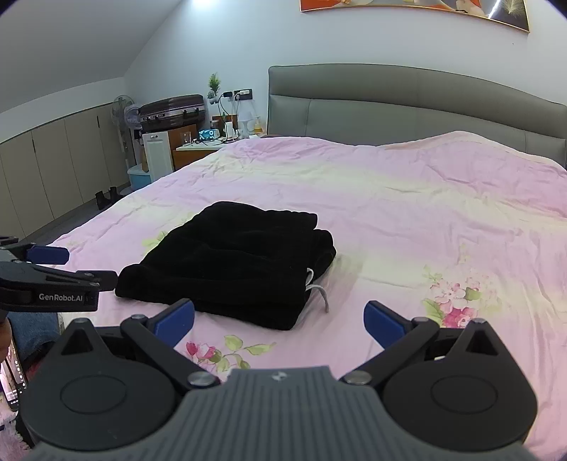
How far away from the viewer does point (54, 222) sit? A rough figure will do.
2097 millimetres
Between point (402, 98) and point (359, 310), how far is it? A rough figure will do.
1300 millimetres
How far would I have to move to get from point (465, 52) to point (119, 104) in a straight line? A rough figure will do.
3123 millimetres
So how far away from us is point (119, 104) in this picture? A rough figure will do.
2234 millimetres
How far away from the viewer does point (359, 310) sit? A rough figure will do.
383 millimetres
